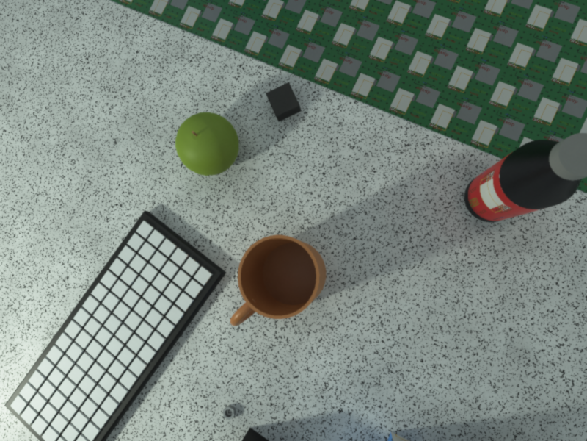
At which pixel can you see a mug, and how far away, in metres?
(279,278), 0.457 metres

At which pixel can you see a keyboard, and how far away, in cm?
(116,336), 46.9 cm

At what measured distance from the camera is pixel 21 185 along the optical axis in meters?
0.527

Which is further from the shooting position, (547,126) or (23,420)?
(547,126)

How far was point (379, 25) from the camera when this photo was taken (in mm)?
1426

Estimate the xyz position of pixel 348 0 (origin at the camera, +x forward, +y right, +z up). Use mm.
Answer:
(1454, 206, 829)

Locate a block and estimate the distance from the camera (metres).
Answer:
[283, 101], 0.466 metres

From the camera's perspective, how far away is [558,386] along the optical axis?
405 millimetres

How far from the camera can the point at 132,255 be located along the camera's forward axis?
0.474 metres

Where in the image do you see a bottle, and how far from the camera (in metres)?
(529, 179), 0.299 metres

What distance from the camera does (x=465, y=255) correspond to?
0.433 m

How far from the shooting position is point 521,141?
1308 millimetres

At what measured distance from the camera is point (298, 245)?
0.458 meters

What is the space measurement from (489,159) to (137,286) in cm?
44.0

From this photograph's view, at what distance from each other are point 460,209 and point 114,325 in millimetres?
431

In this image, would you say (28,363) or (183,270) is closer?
(183,270)

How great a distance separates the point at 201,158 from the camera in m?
0.427

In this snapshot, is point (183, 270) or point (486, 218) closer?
point (486, 218)

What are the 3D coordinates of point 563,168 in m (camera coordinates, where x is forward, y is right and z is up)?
(0.263, 0.184, 0.035)

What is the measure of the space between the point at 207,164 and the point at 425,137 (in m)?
0.255

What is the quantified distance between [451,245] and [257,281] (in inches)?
8.78
